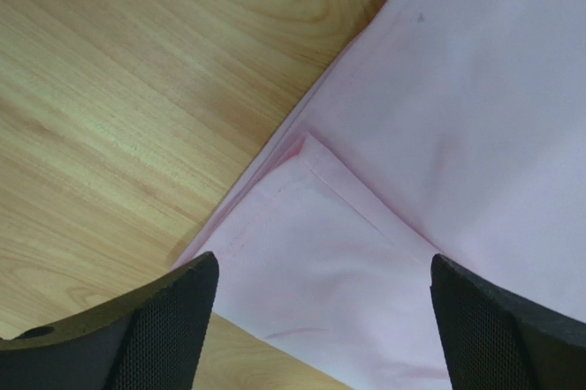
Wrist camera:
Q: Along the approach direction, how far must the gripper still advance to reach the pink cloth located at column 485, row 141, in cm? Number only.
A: 9.3
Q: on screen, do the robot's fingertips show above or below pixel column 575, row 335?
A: above
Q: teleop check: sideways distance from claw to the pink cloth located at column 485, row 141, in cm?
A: right: 9.3
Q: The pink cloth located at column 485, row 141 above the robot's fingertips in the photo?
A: yes
